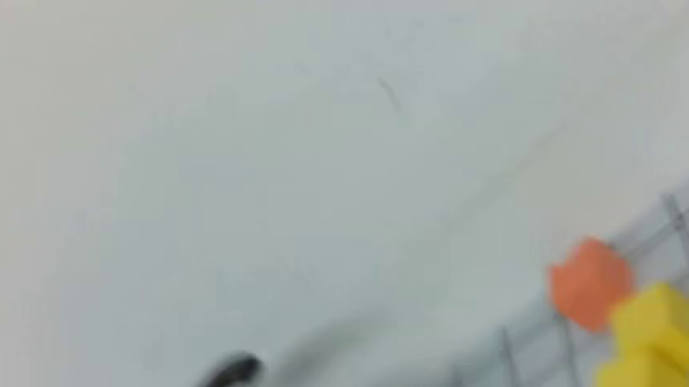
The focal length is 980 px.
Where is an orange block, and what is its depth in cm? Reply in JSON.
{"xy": [592, 280], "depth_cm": 59.5}
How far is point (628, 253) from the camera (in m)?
0.632
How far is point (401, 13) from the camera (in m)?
0.558
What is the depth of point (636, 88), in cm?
58.7
